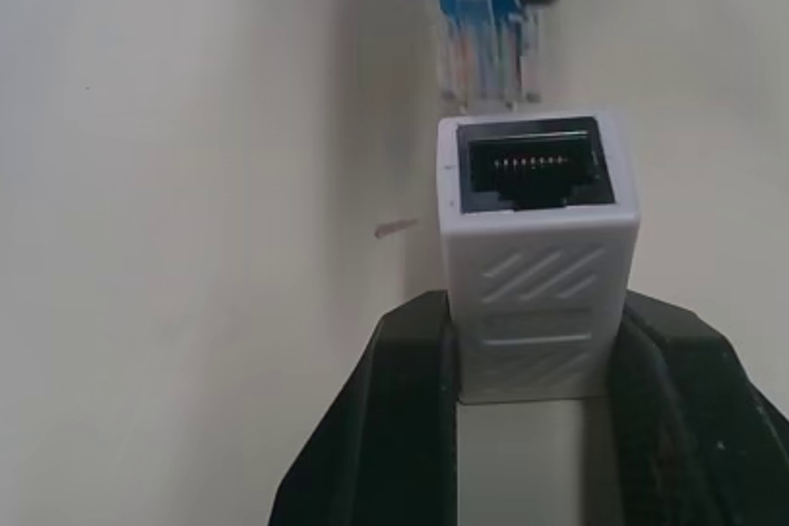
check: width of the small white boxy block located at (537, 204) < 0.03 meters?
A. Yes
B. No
A. Yes
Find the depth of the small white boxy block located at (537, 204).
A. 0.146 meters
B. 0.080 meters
B. 0.080 meters
